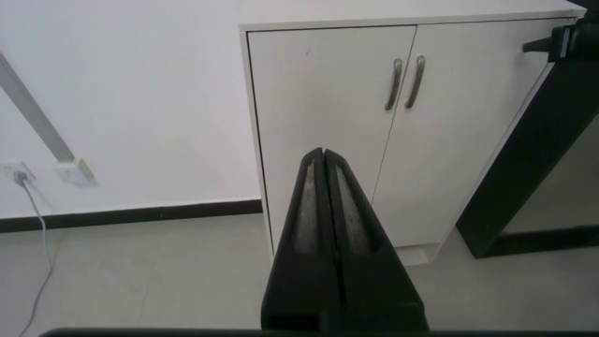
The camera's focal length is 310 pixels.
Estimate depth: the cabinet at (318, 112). 0.525m, roughly.
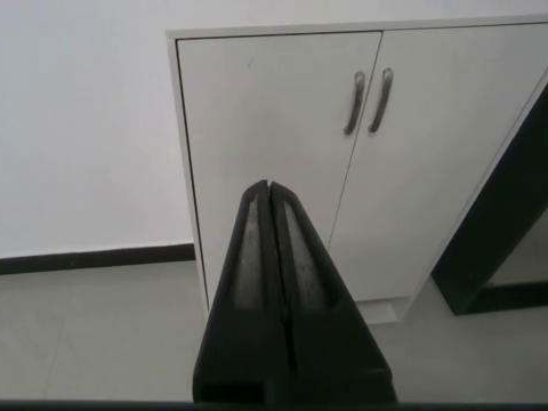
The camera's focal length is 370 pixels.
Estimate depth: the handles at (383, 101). 0.525m, roughly.
